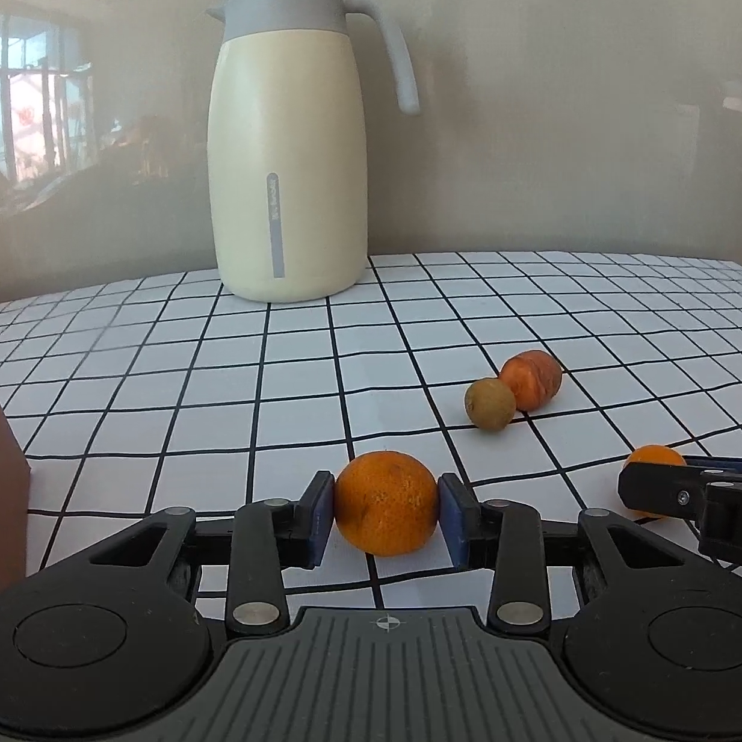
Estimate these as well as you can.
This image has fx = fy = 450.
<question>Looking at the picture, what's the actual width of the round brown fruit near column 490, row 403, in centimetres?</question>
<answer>2.5 centimetres</answer>
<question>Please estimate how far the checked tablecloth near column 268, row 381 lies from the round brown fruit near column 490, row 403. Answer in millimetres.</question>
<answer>127 millimetres</answer>
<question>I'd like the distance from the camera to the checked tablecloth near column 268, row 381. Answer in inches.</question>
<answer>10.0 inches</answer>
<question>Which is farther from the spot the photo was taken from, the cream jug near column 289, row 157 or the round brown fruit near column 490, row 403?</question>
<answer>the cream jug</answer>
